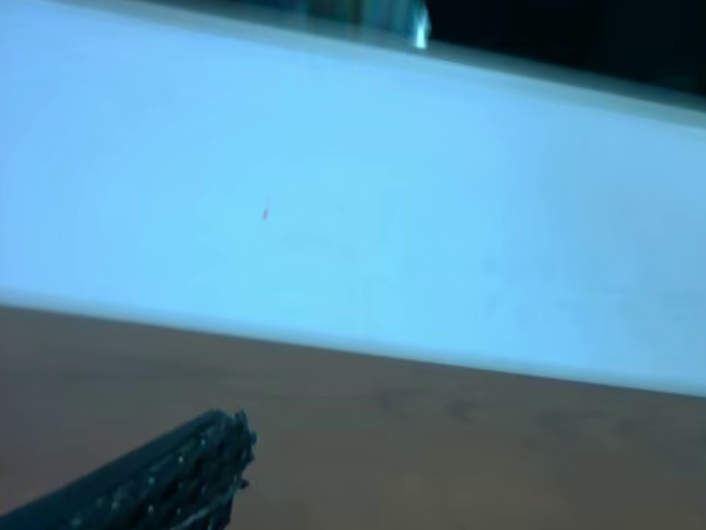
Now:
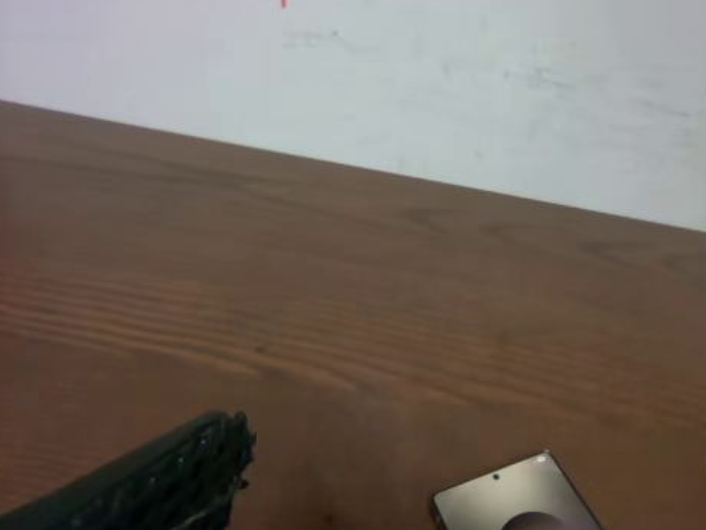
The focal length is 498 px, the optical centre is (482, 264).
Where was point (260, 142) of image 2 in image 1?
[240, 325]
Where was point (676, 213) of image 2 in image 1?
[628, 375]
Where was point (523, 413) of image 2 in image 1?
out of view
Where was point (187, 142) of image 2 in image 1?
[171, 329]
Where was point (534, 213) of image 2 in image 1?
[495, 384]
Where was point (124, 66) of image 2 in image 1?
[120, 263]
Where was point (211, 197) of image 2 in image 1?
[190, 392]
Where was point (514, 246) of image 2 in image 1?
[475, 426]
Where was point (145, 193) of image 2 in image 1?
[128, 392]
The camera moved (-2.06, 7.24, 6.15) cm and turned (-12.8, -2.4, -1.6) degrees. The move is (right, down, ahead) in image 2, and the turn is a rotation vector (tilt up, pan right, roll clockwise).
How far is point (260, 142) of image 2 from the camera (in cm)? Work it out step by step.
Match in image 1: (240, 325)
Lens distortion: small
Corrected for the turn = (240, 325) rotated by (12.8, 2.4, 1.6) degrees = (265, 207)
Shift in y = 207 - 142 = 65 px
Pixels from centre = 207 - 264 = -57 px
Depth = (focal length × move down - pixels from centre × move ahead) / shift = (498 × 7.24 - (-57) × 6.15) / 65 = (3605.52 - (-350.55)) / 65 = 3956.07 / 65 = 60.9 cm
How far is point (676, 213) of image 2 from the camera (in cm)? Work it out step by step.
Match in image 1: (628, 375)
Lens distortion: small
Corrected for the turn = (628, 375) rotated by (12.8, 2.4, 1.6) degrees = (645, 267)
Shift in y = 267 - 213 = 54 px
Pixels from centre = 267 - 264 = 3 px
Depth = (focal length × move down - pixels from centre × move ahead) / shift = (498 × 7.24 - 3 × 6.15) / 54 = (3605.52 - 18.45) / 54 = 3587.07 / 54 = 66.4 cm
